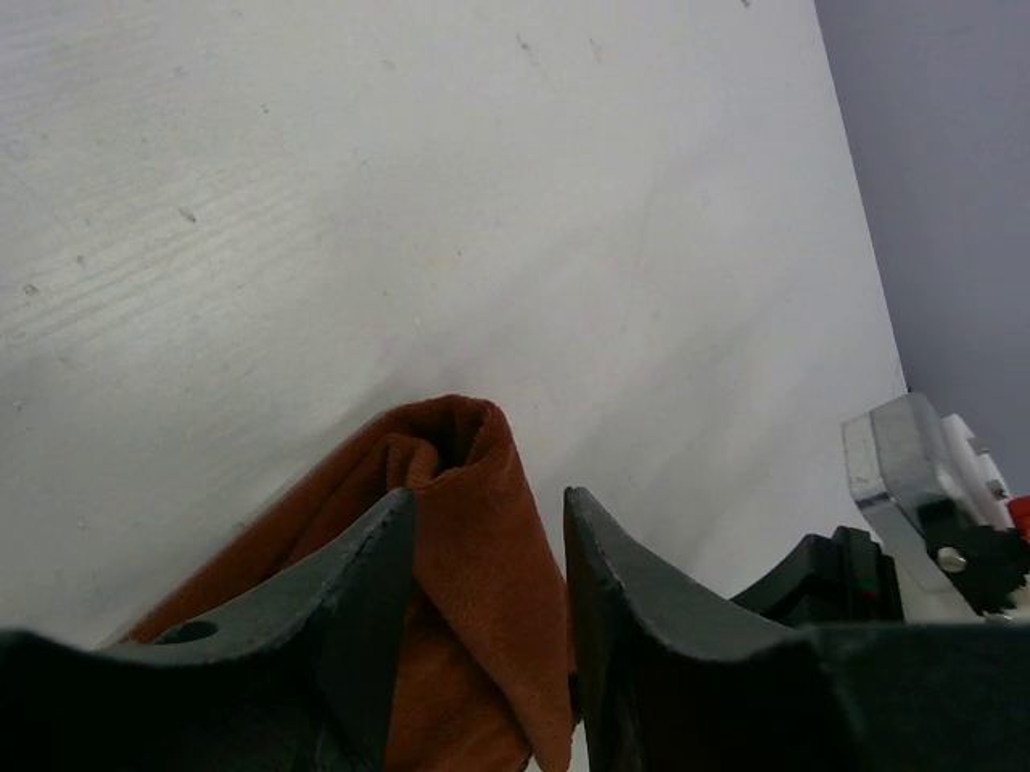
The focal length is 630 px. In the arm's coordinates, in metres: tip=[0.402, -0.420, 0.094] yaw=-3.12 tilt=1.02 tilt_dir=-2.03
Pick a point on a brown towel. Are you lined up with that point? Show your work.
Brown towel: at (480, 698)
Where the gripper would land if lowered vertically: (362, 466)
Offset right in the picture ≈ 0.046 m
Offset up in the picture ≈ -0.089 m
Picture right, in the arm's axes = (cos(yaw), sin(yaw)) = (cos(-3.12), sin(-3.12)) = (-1.000, -0.022)
Picture up, in the arm's axes = (-sin(yaw), cos(yaw)) = (0.022, -1.000)
Move = offset right * picture right + offset up * picture up = 0.046 * (-1.000, -0.022) + (-0.089) * (0.022, -1.000) = (-0.048, 0.088) m
New position = tip + move = (0.402, -0.420) + (-0.048, 0.088) = (0.354, -0.332) m
Length of the move = sqrt((-0.048)^2 + 0.088^2) = 0.100 m
Lined up (within 0.02 m)? 0.100 >= 0.02, so no
